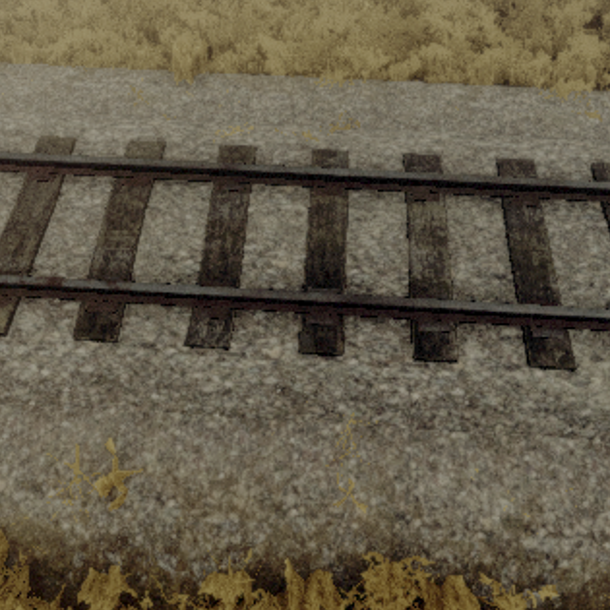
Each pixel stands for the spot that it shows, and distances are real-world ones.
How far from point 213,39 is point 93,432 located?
583 cm

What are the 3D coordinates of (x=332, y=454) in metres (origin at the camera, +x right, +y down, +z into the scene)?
(0.22, 1.25, 5.41)

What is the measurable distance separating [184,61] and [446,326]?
4.52m

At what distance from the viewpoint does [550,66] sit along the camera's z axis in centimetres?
814

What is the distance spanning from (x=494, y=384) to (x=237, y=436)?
2312 mm

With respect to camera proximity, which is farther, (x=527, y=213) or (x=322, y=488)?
(x=527, y=213)

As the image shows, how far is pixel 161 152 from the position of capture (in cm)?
680

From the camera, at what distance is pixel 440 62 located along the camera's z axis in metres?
8.37

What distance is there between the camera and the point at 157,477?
529 cm

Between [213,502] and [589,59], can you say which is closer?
[213,502]

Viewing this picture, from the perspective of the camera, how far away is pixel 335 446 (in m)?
5.43

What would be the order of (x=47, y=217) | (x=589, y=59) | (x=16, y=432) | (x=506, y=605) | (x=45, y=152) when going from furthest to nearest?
(x=589, y=59), (x=45, y=152), (x=47, y=217), (x=16, y=432), (x=506, y=605)

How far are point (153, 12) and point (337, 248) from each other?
16.3ft

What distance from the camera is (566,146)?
278 inches

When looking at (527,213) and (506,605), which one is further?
(527,213)

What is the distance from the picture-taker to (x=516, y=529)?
5.17 meters

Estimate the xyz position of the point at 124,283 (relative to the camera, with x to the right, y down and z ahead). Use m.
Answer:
(-1.69, -0.22, 5.75)

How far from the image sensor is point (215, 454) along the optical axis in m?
5.39

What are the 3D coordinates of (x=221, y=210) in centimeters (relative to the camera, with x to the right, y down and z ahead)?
(-88, -101, 641)

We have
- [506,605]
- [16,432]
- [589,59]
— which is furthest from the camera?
[589,59]

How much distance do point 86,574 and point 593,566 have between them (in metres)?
4.06

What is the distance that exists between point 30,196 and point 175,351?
8.10 feet

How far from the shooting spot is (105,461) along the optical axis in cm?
534
